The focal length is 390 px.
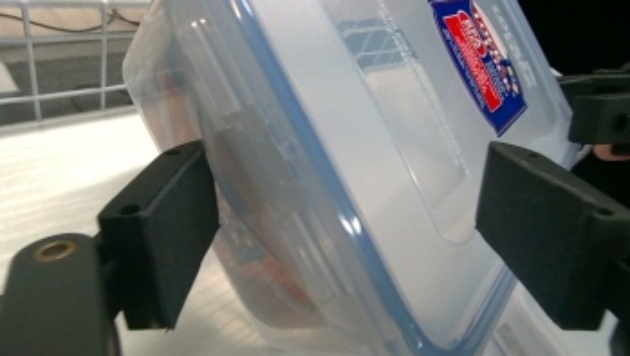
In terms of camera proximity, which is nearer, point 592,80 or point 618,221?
point 618,221

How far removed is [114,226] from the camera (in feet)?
0.240

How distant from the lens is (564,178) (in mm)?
85

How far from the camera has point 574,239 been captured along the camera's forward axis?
77 mm

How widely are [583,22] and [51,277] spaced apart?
115.4cm

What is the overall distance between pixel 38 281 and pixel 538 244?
0.319 feet

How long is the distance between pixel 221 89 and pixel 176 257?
0.039 m

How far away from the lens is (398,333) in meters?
0.090

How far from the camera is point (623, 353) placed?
6.9 centimetres

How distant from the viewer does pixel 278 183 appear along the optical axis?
9.2 centimetres

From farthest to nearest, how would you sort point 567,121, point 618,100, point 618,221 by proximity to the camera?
point 567,121 → point 618,100 → point 618,221

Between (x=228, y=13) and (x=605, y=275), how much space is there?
0.311ft

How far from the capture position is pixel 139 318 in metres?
0.080

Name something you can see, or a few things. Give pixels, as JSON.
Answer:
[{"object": "wire rail", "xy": [29, 0]}, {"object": "container", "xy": [345, 141]}]

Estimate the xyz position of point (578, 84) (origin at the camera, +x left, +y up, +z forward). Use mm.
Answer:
(-155, 55, 225)

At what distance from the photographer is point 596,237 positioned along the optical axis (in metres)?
0.074

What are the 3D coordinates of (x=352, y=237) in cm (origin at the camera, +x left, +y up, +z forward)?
(-0.8, -1.3, 8.7)

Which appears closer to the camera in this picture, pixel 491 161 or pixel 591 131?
pixel 491 161
